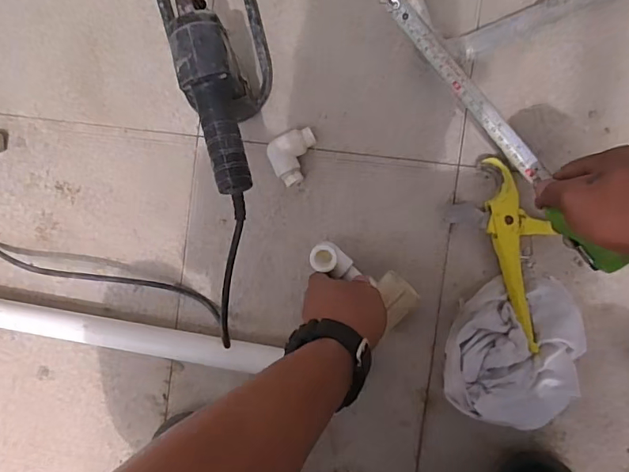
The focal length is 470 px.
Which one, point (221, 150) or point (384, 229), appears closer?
point (221, 150)

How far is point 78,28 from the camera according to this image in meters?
0.565

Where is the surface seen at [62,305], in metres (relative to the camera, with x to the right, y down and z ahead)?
(-0.311, 0.086, 0.572)

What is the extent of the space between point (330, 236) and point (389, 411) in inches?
8.60

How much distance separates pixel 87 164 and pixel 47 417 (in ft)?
1.058

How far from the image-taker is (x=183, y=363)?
56.2cm

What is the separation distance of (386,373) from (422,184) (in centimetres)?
22.4

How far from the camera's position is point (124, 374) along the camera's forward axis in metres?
0.575

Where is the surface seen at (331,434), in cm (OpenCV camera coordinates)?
(2.0, 23.6, 56.2)

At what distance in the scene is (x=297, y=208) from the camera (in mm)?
548

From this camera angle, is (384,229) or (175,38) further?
(384,229)

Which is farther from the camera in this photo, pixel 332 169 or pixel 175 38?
pixel 332 169

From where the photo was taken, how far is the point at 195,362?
0.561 metres

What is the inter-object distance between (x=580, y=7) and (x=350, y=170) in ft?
0.994

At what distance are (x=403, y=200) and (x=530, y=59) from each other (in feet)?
0.689

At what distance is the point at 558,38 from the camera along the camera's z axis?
1.745 feet

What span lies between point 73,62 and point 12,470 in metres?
0.522

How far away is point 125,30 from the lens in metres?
0.560

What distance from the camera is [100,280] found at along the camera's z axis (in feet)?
1.848

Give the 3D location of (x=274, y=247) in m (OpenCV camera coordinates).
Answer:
(-0.048, 0.013, 0.551)

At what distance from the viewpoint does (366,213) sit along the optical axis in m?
0.544
